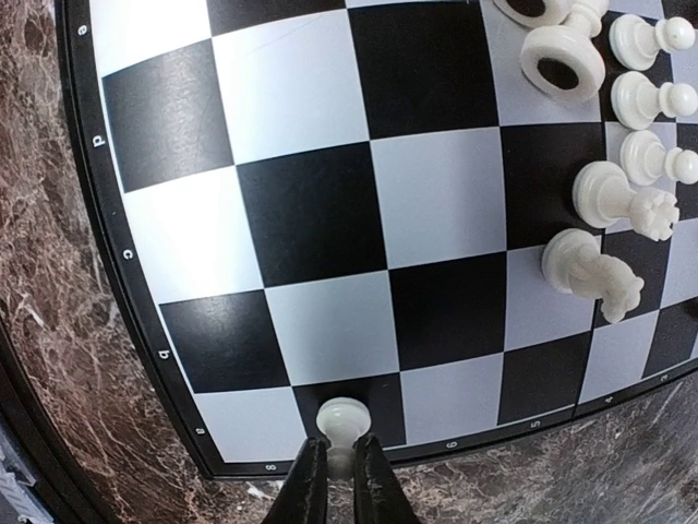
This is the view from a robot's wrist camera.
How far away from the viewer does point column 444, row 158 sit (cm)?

8.2 cm

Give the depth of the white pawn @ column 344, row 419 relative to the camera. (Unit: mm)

100 mm

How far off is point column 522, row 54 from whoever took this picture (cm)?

6.7 cm

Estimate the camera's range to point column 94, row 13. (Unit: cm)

6.8 cm

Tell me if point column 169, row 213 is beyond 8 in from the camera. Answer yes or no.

no

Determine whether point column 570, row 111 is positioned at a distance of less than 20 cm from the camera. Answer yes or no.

yes

